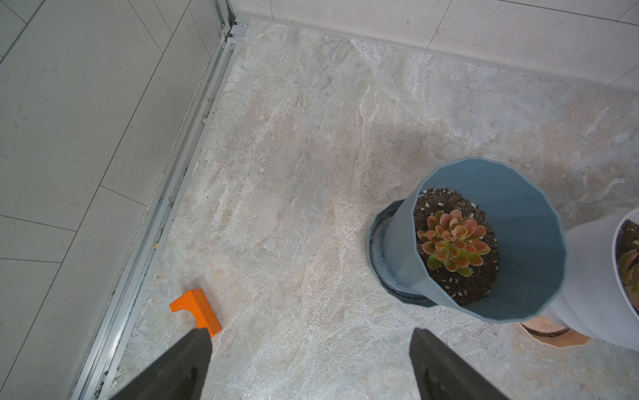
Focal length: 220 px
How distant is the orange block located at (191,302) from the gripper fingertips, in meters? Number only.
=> 0.228
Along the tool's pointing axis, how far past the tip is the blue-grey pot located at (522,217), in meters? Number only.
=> 0.137
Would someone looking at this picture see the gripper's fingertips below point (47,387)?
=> no
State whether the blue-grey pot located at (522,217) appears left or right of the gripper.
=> right
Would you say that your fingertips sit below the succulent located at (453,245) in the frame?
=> yes
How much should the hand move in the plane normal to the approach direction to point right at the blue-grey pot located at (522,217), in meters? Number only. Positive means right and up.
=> [+0.217, -0.021]
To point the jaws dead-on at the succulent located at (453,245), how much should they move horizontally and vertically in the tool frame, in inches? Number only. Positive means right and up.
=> [+5.7, -1.7]
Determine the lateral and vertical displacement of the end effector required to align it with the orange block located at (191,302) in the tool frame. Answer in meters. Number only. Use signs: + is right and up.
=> [-0.141, -0.124]
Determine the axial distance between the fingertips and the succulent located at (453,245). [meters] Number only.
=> 0.124
